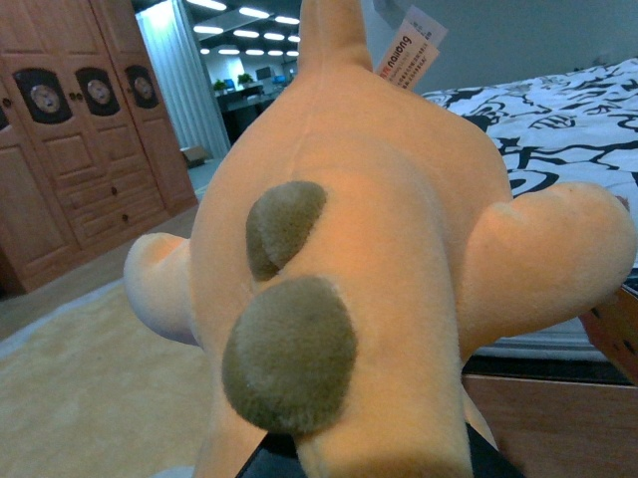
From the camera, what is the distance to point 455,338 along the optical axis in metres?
0.07

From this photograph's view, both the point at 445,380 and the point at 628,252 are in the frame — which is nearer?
the point at 445,380

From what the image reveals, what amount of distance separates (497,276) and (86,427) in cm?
122.2

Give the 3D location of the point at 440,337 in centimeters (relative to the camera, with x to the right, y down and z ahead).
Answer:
(2.1, 1.6, 6.9)

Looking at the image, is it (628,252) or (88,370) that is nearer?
(628,252)

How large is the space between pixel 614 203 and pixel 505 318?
0.05 m

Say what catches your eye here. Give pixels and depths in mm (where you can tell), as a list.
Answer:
- wooden wardrobe (81, 139)
- orange-yellow plush toy (379, 250): 70 mm

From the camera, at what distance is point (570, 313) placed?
0.12 m

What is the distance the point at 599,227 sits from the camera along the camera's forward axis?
112 millimetres

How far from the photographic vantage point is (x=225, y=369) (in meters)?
0.06

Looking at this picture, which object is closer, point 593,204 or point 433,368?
point 433,368

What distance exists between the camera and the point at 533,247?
0.368 ft

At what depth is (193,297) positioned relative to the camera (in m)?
0.12

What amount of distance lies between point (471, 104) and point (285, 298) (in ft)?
3.67

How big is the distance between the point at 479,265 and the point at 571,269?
0.03 m

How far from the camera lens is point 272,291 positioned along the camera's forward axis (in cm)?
6.7

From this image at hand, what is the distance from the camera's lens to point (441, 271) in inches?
3.03

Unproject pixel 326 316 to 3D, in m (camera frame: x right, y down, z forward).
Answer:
(0.001, 0.012, 0.063)
